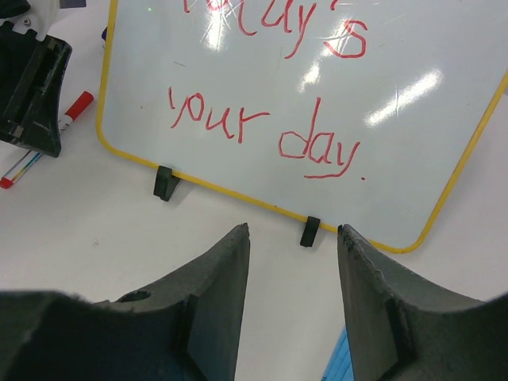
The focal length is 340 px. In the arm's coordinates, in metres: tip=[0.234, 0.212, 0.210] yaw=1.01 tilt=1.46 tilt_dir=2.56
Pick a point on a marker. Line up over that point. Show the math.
Marker: pixel (12, 176)
Going straight down, the gripper lands at: (255, 325)
Gap right in the image ≈ -0.250 m
Gap up in the image ≈ 0.129 m
Image right, in the arm's axes = (cos(yaw), sin(yaw)) = (cos(1.01), sin(1.01)) = (0.532, 0.847)
Image up, in the arm's axes = (-sin(yaw), cos(yaw)) = (-0.847, 0.532)
Move = gap right × image right + gap up × image up = -0.250 × (0.532, 0.847) + 0.129 × (-0.847, 0.532) = (-0.242, -0.143) m
Target = tip + move = (0.234, 0.212) + (-0.242, -0.143) = (-0.008, 0.069) m
Length of the move = √((-0.242)² + (-0.143)²) = 0.281 m
Already lined up (within 0.02 m)? 0.281 ≥ 0.02, so no
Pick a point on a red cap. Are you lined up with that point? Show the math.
Red cap: pixel (84, 101)
Going straight down, the gripper lands at: (255, 325)
Gap right in the image ≈ -0.215 m
Gap up in the image ≈ 0.238 m
Image right, in the arm's axes = (cos(yaw), sin(yaw)) = (cos(1.01), sin(1.01)) = (0.532, 0.847)
Image up, in the arm's axes = (-sin(yaw), cos(yaw)) = (-0.847, 0.532)
Move = gap right × image right + gap up × image up = -0.215 × (0.532, 0.847) + 0.238 × (-0.847, 0.532) = (-0.316, -0.055) m
Target = tip + move = (0.234, 0.212) + (-0.316, -0.055) = (-0.082, 0.157) m
Length of the move = √((-0.316)² + (-0.055)²) = 0.321 m
Lined up (within 0.02 m)? 0.321 ≥ 0.02, so no
